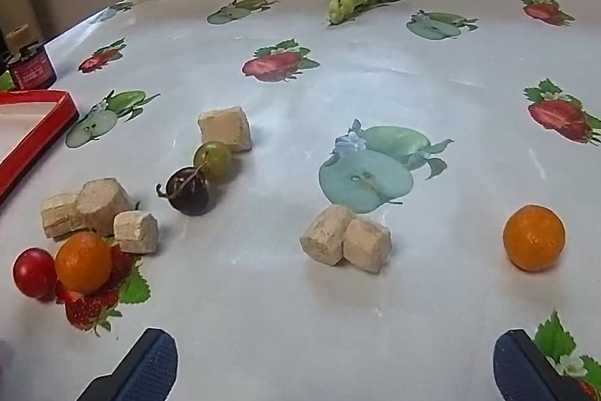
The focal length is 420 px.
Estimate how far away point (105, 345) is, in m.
0.20
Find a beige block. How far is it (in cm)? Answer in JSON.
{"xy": [322, 241], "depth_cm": 21.2}
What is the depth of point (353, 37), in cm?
41.3
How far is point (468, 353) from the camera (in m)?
0.18
